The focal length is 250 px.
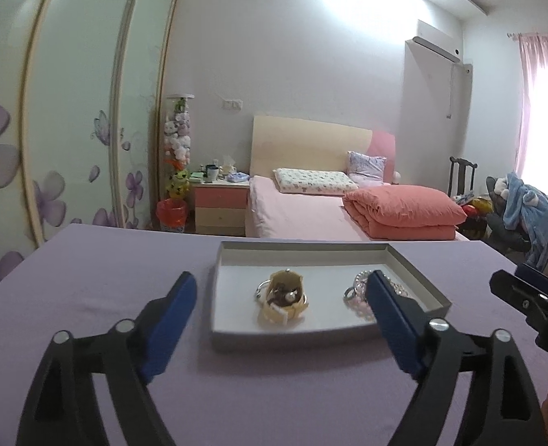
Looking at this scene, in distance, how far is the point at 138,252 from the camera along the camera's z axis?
1.343 ft

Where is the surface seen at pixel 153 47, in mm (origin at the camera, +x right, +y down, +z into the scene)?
(-995, -1393, 1470)

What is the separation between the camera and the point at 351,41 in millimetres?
1917

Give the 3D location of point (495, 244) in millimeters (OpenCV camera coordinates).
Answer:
(1901, 222, 1521)

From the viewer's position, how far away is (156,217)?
2.085 metres

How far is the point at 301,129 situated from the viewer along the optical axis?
2.159m

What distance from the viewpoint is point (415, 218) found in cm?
123.0

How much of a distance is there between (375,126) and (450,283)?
230.2 cm

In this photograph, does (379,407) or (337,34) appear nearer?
(379,407)

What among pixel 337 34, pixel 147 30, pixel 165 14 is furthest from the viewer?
pixel 337 34

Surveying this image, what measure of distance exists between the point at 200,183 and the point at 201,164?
0.341 meters

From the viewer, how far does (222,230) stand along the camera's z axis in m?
2.108

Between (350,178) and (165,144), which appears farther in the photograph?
(350,178)

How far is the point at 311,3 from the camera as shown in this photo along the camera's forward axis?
1717 millimetres

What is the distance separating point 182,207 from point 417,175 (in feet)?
8.281

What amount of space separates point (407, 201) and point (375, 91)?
1520 millimetres

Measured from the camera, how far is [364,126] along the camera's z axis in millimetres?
2263

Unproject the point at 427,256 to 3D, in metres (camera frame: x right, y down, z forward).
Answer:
(0.351, 0.080, 0.493)

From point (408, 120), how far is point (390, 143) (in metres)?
0.410

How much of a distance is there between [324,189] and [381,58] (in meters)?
1.603

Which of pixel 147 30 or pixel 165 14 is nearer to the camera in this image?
pixel 147 30

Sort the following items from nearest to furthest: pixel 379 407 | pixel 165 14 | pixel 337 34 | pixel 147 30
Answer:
pixel 379 407 → pixel 147 30 → pixel 165 14 → pixel 337 34

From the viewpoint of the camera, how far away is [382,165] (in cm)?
227.6
